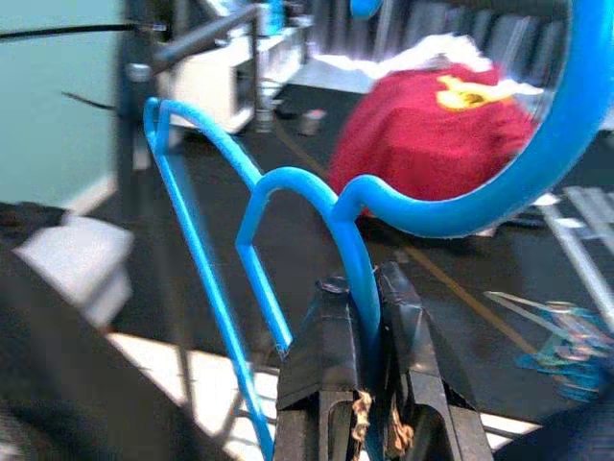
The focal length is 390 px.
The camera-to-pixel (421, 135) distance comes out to 1.182 metres.
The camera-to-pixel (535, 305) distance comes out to 1.149 metres.
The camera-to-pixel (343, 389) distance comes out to 0.063 metres.
